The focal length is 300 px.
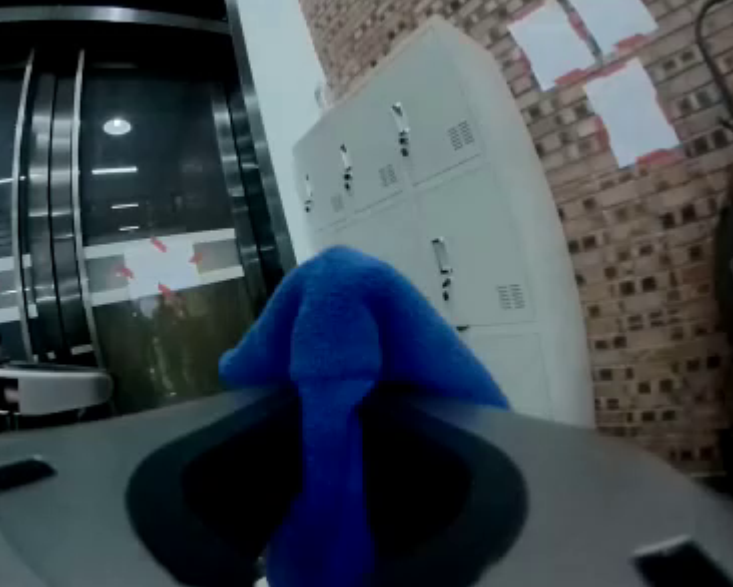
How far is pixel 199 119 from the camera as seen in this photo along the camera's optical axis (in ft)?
4.060

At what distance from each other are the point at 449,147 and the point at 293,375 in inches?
33.18

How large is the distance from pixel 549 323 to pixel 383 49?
1458 millimetres

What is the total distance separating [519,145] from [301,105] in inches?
47.67

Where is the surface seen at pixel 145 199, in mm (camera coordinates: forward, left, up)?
(1086, 988, 388)

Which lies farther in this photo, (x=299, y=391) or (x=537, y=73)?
(x=537, y=73)

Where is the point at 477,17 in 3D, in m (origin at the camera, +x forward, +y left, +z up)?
(0.877, -0.493, 1.078)

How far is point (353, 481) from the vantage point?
102 mm

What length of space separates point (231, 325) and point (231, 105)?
115.0 centimetres

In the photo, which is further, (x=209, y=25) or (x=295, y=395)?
(x=209, y=25)

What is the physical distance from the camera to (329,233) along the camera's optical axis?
1269mm

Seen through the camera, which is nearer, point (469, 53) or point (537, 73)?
point (469, 53)

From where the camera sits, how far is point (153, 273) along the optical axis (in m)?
1.113

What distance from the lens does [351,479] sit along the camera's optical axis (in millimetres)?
102

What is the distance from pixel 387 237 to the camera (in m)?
1.035

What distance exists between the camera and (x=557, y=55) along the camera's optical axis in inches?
30.01

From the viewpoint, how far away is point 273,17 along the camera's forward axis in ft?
4.519

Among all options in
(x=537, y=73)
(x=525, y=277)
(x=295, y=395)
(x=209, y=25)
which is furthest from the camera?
(x=209, y=25)

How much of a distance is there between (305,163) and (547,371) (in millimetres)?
1218

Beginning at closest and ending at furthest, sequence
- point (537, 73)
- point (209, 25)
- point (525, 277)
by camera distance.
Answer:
point (525, 277)
point (537, 73)
point (209, 25)

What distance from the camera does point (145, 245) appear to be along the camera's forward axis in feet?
3.583

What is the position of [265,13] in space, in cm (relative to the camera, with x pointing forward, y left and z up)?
(134.7, 62.3, 179.0)

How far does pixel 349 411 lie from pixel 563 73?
4.073 feet
